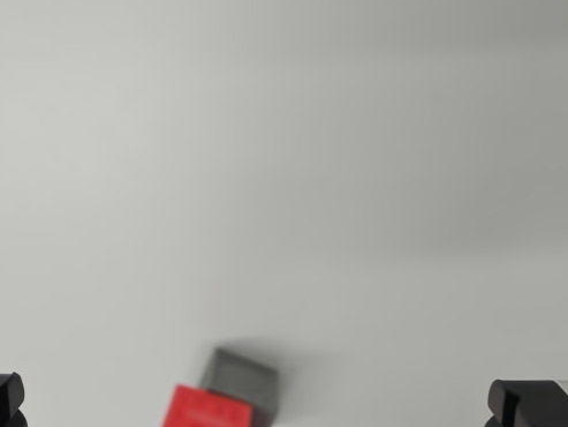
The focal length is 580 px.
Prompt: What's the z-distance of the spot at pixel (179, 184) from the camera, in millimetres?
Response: About 406 mm.

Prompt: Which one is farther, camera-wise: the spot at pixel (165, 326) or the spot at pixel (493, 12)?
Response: The spot at pixel (165, 326) is the farther one.

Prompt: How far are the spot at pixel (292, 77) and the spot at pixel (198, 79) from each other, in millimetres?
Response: Estimated: 61 mm.

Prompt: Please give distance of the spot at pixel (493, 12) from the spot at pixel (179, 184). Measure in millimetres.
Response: Around 231 mm.

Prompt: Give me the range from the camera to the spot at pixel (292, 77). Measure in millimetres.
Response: It's about 387 mm away.

